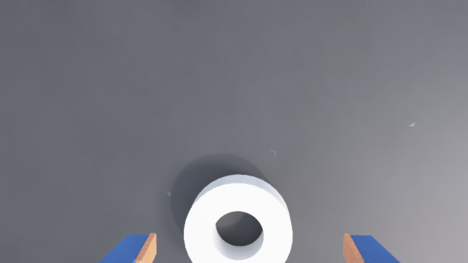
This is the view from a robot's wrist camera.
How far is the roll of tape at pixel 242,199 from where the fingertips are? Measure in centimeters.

10.3 cm

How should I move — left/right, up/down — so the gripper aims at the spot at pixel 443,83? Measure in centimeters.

12.1 cm right; 4.7 cm up

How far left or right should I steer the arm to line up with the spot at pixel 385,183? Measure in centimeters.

8.8 cm right

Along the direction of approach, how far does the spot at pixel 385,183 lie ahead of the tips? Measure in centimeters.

11.8 cm

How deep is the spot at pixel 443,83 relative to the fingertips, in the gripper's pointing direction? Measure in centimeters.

11.8 cm

